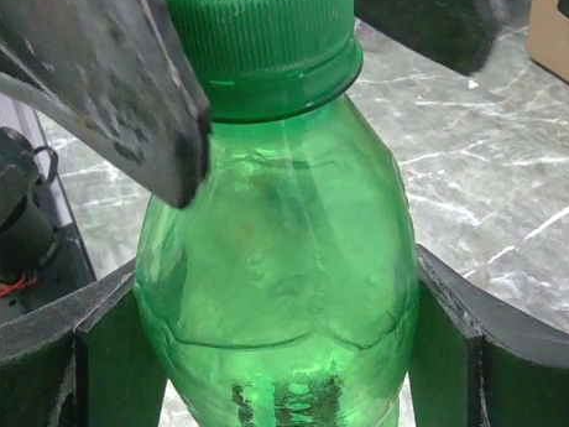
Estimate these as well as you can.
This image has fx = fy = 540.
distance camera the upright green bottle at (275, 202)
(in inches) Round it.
Around 3 inches.
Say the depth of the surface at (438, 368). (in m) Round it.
Around 0.10 metres.
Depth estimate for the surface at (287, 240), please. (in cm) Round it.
Around 9 centimetres.
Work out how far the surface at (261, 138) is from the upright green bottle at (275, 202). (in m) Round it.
Around 0.01 metres.
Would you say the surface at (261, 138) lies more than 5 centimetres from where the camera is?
Yes.
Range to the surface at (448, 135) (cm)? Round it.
Around 53 centimetres.
